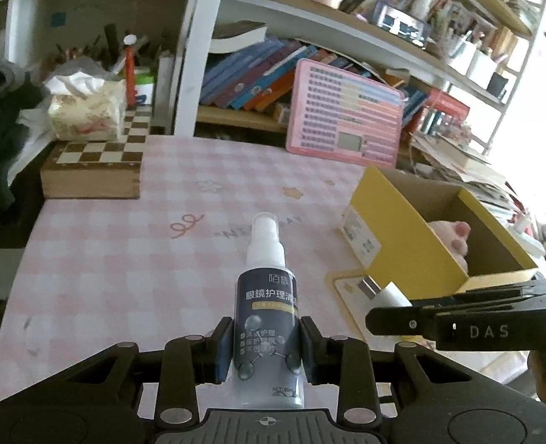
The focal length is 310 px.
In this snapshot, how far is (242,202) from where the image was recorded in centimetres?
46.8

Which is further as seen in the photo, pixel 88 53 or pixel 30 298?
pixel 88 53

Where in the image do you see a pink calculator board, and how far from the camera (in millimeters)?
(343, 114), 692 millimeters

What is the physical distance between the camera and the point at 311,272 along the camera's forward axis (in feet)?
1.27

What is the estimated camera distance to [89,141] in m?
0.41

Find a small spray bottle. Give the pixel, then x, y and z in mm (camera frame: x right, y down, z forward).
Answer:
(268, 315), at (-2, 41, 133)

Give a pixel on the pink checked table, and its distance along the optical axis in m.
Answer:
(121, 252), 0.326 m

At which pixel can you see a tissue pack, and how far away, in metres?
[83,105], 0.370 metres

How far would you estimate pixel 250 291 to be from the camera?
5.69 inches

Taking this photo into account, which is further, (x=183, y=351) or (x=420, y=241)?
(x=420, y=241)

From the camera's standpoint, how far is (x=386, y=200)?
38.2cm

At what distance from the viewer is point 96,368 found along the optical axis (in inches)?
2.91

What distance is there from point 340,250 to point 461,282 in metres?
0.20

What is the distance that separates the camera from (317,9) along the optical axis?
0.53 m

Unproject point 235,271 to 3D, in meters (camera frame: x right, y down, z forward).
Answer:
(-0.043, 0.056, 0.354)

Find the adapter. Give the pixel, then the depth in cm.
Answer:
[387, 294], 20.1 cm

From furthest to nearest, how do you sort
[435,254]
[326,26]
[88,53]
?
[326,26], [88,53], [435,254]

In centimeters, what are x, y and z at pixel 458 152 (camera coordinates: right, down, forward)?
(51.5, -20.4, 75.2)

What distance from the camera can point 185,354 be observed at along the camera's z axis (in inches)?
3.35

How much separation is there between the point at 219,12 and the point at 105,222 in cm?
64.9

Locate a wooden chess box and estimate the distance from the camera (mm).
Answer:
[96,168], 363 mm

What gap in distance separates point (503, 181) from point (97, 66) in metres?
1.10

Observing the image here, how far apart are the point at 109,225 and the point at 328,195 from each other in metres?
0.37
